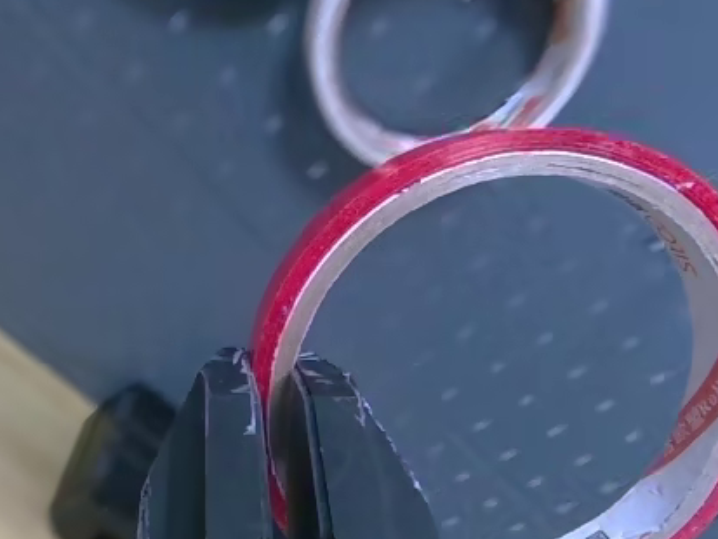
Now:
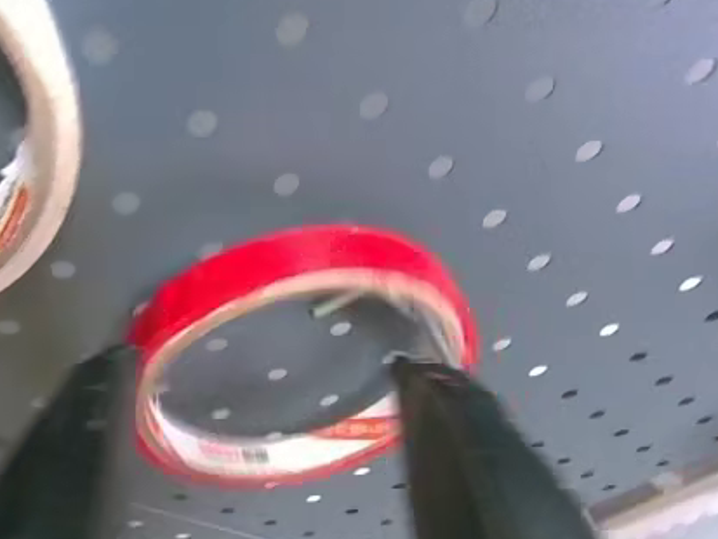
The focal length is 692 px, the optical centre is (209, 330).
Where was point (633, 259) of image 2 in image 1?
out of view
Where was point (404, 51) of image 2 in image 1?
out of view
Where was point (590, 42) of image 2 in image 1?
out of view
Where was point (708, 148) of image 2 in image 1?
out of view
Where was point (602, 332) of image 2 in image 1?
out of view
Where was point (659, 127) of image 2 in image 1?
out of view
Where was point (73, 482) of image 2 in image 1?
on the gripper
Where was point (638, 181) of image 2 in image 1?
out of view
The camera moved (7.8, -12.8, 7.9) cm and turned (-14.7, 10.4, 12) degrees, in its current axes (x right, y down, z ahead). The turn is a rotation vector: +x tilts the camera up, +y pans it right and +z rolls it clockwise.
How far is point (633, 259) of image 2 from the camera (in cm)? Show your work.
Match in image 1: out of view, so can't triangulate
Estimated depth ≈ 19.7 cm
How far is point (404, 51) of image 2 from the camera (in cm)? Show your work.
Match in image 1: out of view, so can't triangulate
Estimated depth ≈ 14.0 cm
